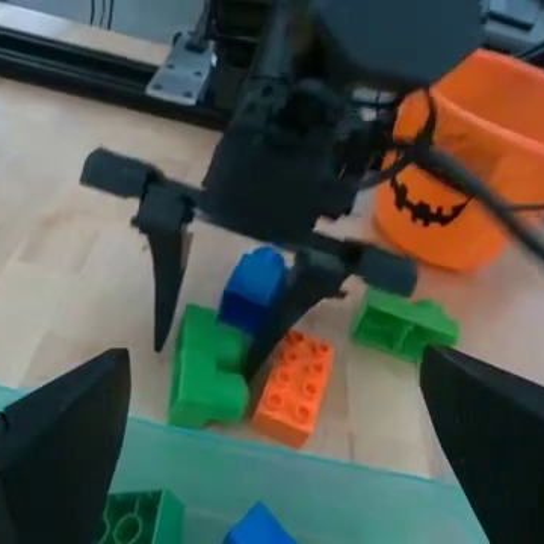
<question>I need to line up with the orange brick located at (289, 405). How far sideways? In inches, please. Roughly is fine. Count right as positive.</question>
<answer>+1</answer>
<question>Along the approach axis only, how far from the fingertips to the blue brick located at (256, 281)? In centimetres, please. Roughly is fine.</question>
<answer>17</answer>
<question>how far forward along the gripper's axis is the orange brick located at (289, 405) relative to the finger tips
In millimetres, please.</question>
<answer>130</answer>
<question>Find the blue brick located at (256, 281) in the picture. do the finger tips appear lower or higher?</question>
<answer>lower</answer>
